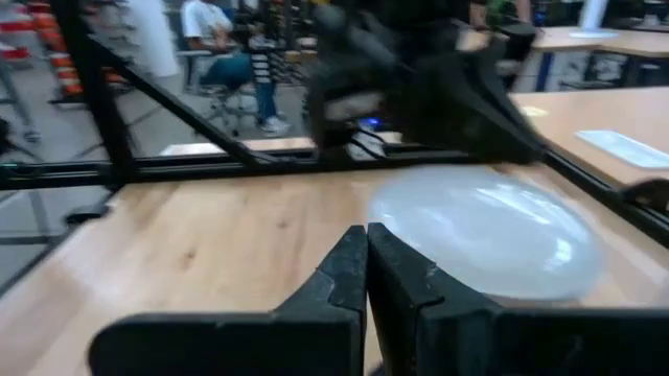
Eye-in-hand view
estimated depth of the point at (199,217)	468 mm
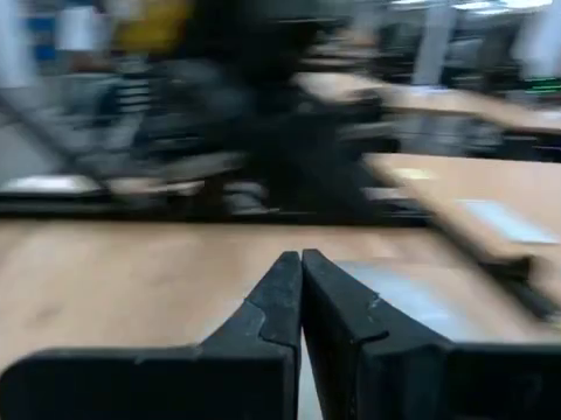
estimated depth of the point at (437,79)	3413 mm
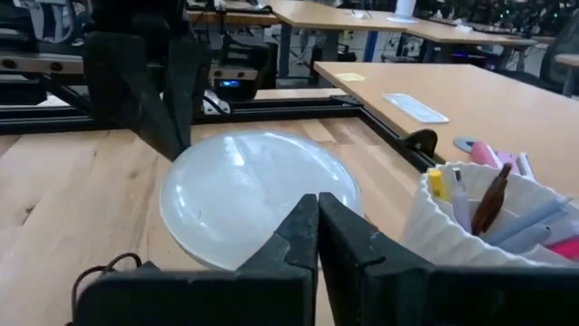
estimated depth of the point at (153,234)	321 mm
